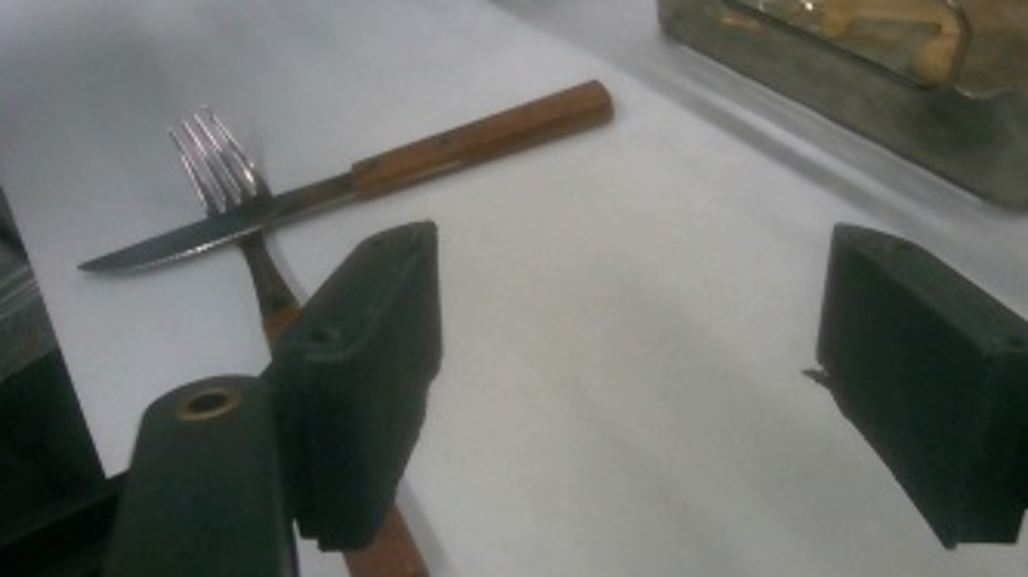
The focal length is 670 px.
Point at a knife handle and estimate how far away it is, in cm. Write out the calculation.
Location: (572, 109)
Endpoints: (350, 184), (608, 98)
Size in pixels = √((608 − 350)² + (184 − 98)²) = 272 px
Actual size ≈ 9.8 cm
Depth = focal length × actual size / size in pixels = 670 × 9.8 / 272 = 24.1 cm
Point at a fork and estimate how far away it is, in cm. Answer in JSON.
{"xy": [226, 161], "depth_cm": 26.8}
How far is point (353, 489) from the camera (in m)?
0.070
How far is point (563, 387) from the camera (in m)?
0.190
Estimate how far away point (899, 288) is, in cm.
8.2
